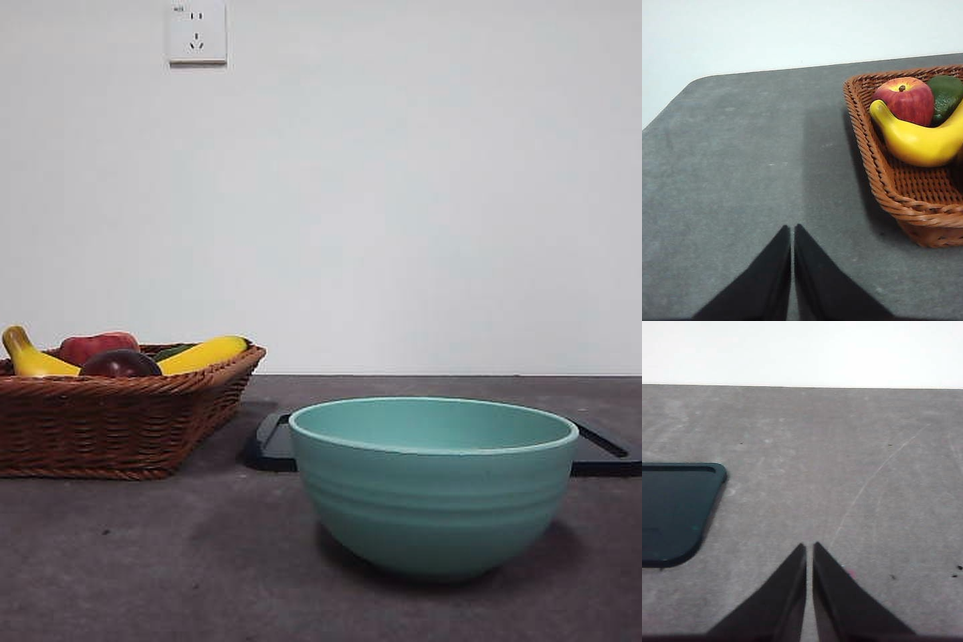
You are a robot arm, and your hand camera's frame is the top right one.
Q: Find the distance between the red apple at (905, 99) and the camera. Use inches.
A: 13 inches
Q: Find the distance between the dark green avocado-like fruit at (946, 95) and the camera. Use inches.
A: 14 inches
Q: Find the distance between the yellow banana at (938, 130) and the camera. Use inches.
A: 12 inches
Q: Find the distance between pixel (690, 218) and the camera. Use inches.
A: 12 inches
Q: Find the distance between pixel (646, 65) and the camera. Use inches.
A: 27 inches
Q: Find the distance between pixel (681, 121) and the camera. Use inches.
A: 20 inches
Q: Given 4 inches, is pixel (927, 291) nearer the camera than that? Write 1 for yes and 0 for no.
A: 0
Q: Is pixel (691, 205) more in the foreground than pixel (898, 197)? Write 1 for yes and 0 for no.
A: 0
